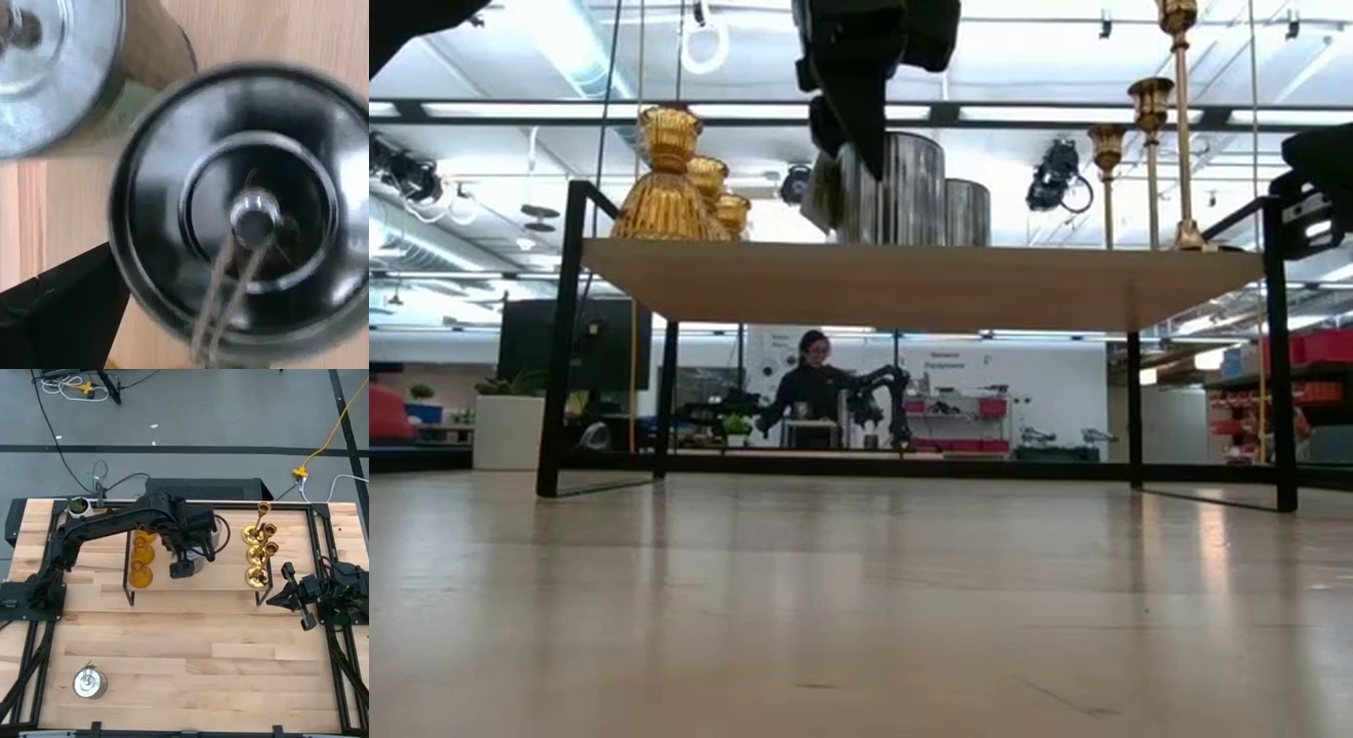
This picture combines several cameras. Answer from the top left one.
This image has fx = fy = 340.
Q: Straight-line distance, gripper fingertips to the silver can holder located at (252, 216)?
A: 0.032 m.
